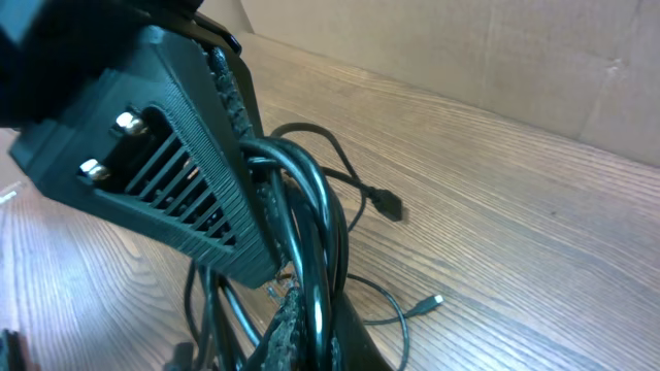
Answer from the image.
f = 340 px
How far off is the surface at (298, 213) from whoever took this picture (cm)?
about 9.8 cm
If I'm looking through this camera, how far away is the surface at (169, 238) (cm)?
about 10.9 cm
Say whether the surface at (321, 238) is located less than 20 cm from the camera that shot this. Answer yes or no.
yes
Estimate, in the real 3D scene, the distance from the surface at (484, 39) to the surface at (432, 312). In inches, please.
about 14.5 in
